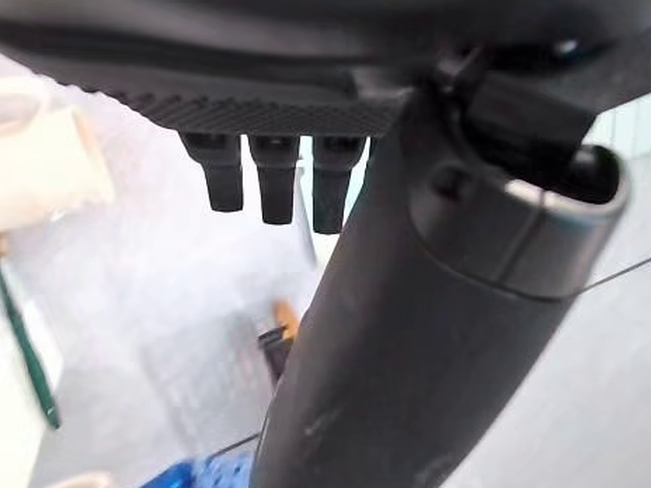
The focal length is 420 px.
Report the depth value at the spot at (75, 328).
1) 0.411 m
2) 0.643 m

1) 0.411 m

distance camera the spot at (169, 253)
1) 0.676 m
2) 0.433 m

2) 0.433 m

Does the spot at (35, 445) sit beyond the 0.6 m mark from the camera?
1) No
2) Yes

1) No

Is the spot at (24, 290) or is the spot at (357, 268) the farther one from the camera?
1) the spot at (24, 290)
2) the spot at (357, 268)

1) the spot at (24, 290)

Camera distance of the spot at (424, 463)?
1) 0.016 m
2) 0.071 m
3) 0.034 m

2) 0.071 m

